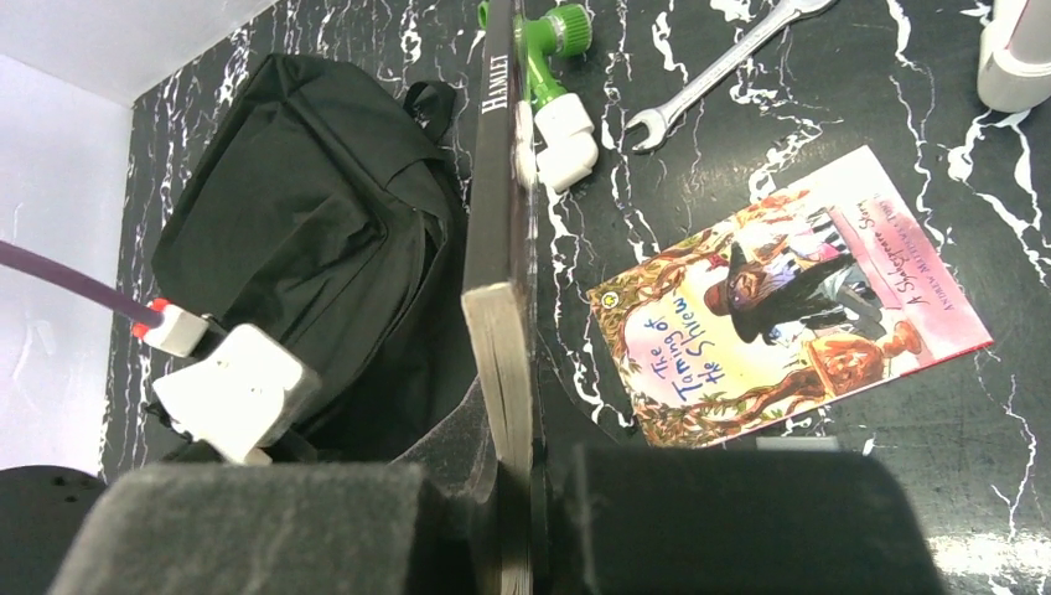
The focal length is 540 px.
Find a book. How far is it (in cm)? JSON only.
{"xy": [801, 304], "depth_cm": 32.7}
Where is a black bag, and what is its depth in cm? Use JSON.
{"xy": [311, 244], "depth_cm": 47.1}
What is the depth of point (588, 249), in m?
0.41
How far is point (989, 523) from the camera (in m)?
0.27
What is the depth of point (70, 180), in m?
0.78
